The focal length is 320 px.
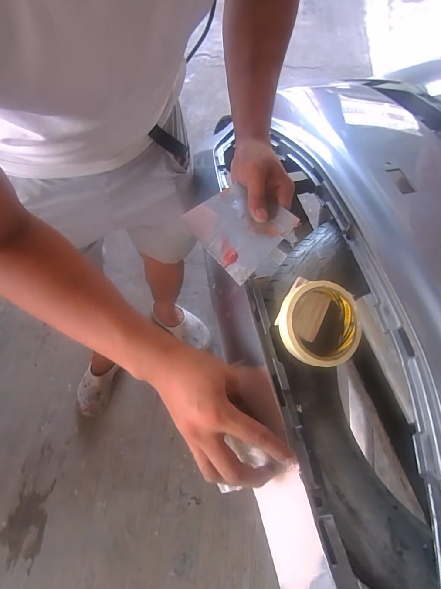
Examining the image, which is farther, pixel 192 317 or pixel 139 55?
pixel 192 317

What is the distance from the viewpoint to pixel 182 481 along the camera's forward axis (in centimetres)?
109.0

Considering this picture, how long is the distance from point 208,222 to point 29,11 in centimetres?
24.9

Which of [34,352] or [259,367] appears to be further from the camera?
[34,352]

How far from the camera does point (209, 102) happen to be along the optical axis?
1.881 meters

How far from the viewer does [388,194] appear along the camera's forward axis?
0.412 meters

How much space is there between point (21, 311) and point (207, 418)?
129.7 centimetres

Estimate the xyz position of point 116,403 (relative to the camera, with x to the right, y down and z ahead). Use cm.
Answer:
(-39.1, 40.9, 118.8)

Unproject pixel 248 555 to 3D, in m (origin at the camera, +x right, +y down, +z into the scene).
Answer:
(0.088, 0.824, 1.003)

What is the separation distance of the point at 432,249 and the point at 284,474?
0.295 meters

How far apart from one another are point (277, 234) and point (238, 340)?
133 millimetres

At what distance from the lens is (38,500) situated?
1056 millimetres

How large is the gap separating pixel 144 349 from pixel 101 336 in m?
0.046

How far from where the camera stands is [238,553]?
99.8 cm

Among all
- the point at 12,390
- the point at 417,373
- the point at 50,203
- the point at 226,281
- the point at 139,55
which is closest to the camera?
the point at 139,55

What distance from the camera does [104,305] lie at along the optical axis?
1.061ft

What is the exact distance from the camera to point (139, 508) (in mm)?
1033

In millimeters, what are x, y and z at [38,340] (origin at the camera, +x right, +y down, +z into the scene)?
(-721, 180, 1254)

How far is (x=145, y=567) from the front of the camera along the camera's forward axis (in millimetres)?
971

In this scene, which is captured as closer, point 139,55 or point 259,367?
point 139,55

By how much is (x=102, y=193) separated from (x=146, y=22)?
0.315 metres

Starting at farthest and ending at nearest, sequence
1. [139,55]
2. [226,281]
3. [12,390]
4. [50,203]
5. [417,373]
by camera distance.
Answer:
1. [12,390]
2. [50,203]
3. [226,281]
4. [417,373]
5. [139,55]

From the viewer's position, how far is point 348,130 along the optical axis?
489mm
